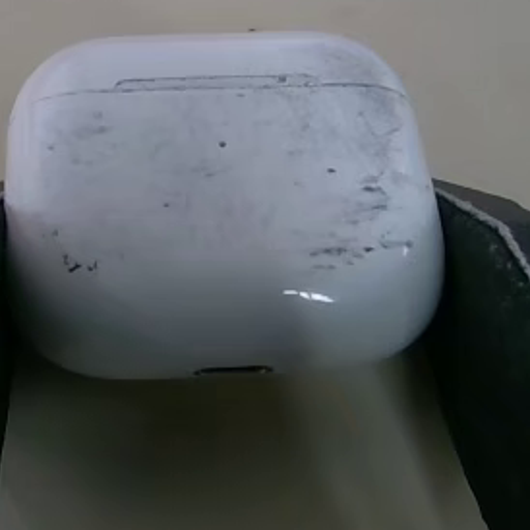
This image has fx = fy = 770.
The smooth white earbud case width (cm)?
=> Somewhere near 4.5 cm.
